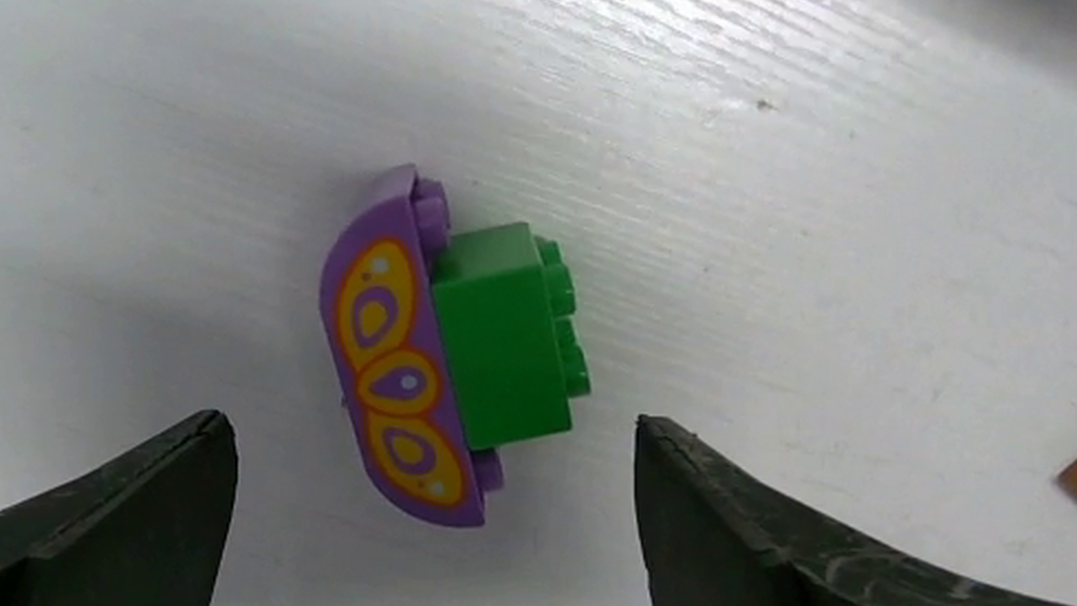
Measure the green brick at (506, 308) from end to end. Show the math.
True span ≈ 3.9 cm
Endpoints: (489, 230), (534, 436)
Span in the image = √((534 - 489)² + (436 - 230)²) = 211 px
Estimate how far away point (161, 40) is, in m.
0.160
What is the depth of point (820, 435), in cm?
19.0
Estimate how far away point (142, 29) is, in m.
0.159
